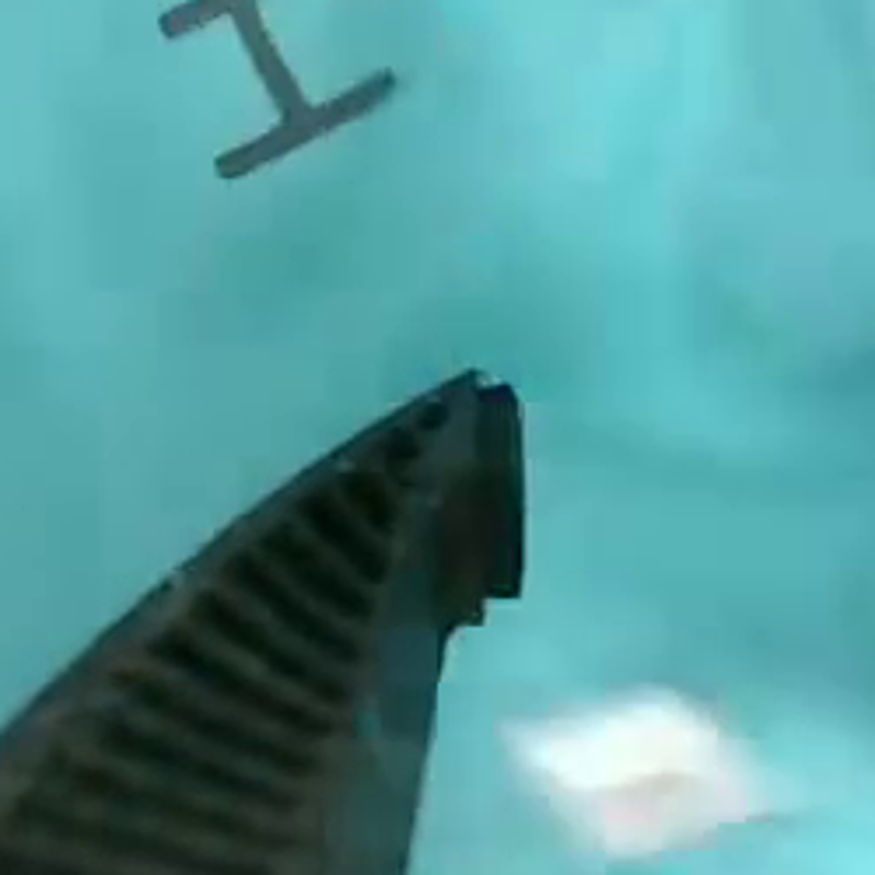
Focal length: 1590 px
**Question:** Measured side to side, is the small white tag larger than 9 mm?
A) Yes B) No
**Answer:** A

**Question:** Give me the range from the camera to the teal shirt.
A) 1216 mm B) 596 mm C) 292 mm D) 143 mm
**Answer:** D

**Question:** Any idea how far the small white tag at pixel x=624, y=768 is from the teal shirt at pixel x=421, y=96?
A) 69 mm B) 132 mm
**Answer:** A

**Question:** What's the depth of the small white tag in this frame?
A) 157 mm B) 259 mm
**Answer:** A

